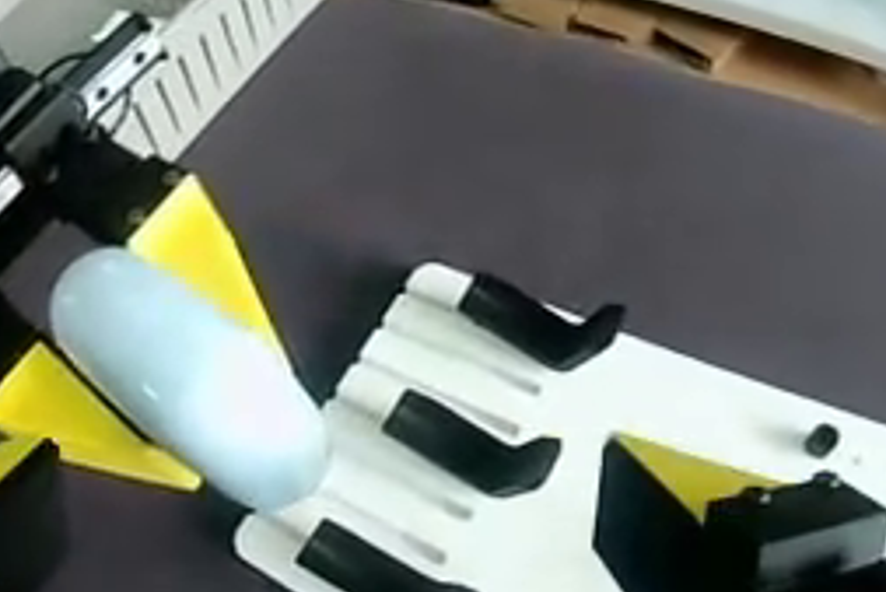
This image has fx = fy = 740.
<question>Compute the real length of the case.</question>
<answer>0.057m</answer>
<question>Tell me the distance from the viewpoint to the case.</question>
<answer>0.111m</answer>
